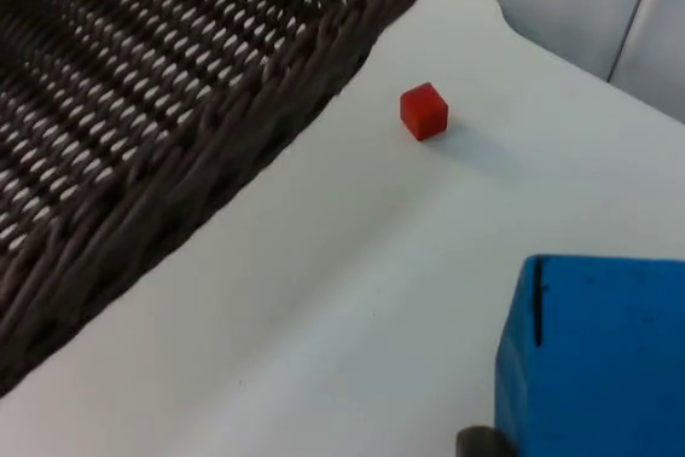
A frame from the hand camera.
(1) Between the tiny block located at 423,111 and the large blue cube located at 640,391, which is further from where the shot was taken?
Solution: tiny block
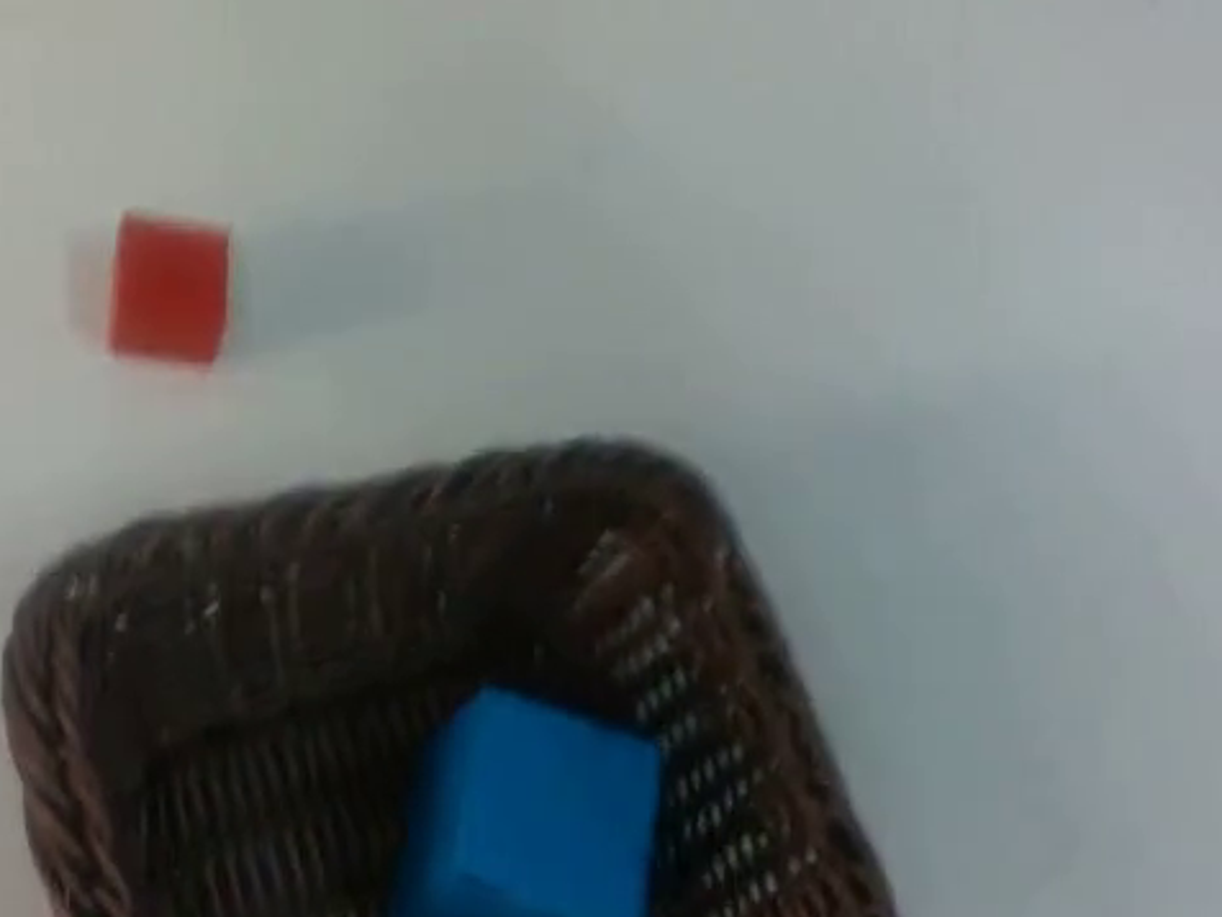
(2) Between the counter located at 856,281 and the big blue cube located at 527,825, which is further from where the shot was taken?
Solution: counter
